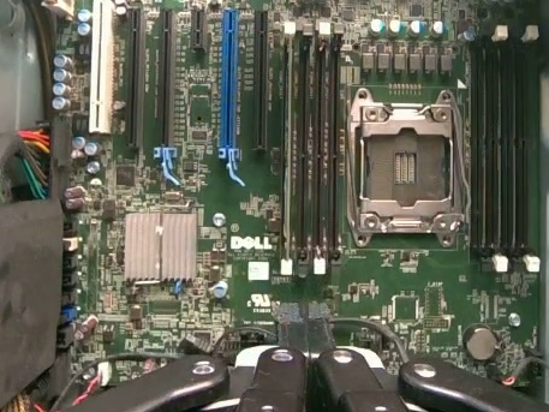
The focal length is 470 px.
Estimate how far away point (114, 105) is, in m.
0.299
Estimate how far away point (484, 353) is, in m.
0.305
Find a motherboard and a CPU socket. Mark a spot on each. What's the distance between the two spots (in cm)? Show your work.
Motherboard: pixel (305, 124), depth ≈ 31.0 cm
CPU socket: pixel (404, 179), depth ≈ 31.0 cm
Offset in the image plane ≈ 7.4 cm
Depth offset = 31.0 - 31.0 = 0.0 cm
Total distance = √(offset in the image plane² + depth offset²) = √(7.4² + 0.0²) = 7.4 cm
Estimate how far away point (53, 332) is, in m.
0.274
